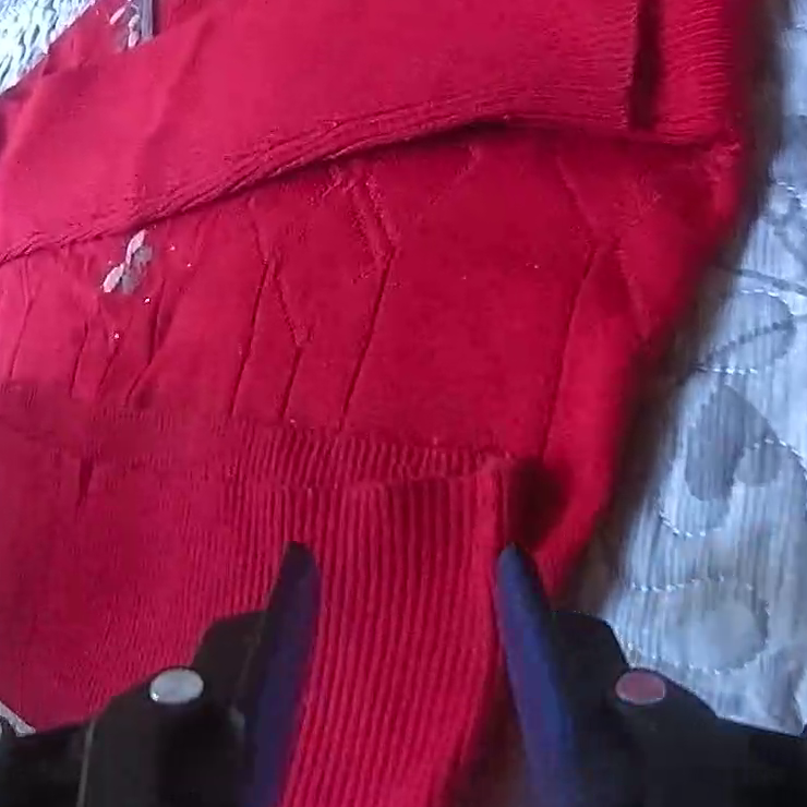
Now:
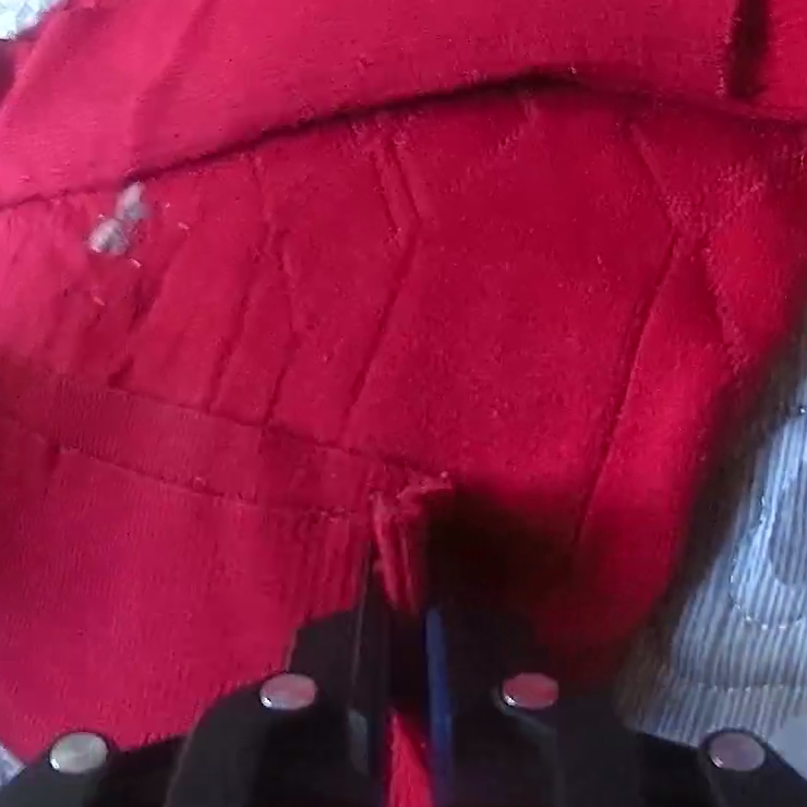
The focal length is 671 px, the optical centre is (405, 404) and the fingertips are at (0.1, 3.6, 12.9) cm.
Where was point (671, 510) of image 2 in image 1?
[605, 454]
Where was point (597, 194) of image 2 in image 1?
[531, 212]
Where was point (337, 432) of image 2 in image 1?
[340, 421]
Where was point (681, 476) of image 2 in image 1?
[610, 426]
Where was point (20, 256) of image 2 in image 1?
[35, 302]
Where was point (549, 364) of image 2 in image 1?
[503, 350]
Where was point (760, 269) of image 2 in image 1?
[662, 261]
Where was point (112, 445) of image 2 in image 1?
[142, 455]
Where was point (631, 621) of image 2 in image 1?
[584, 541]
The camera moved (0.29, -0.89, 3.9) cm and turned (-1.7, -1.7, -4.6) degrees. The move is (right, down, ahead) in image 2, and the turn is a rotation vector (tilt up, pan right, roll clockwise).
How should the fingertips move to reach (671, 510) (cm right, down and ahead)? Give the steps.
Same point in image 1: (605, 454)
Lens distortion: too large to triangulate
Estimated depth ≈ 11.0 cm
Right of the camera ≈ 4.7 cm
Down from the camera ≈ 1.9 cm
Offset = (right, down, depth) - fingertips = (4.7, 1.9, 11.0) - (0.1, 3.6, 12.9) = (4.6, -1.7, -1.9) cm
Would the fingertips close on that exact spot? no
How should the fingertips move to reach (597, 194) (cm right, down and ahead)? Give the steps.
Same point in image 1: (531, 212)
Lens distortion: too large to triangulate
Estimated depth ≈ 13.4 cm
Right of the camera ≈ 4.1 cm
Down from the camera ≈ -4.5 cm
Offset = (right, down, depth) - fingertips = (4.1, -4.5, 13.4) - (0.1, 3.6, 12.9) = (4.0, -8.1, 0.5) cm
Would the fingertips close on that exact spot? no
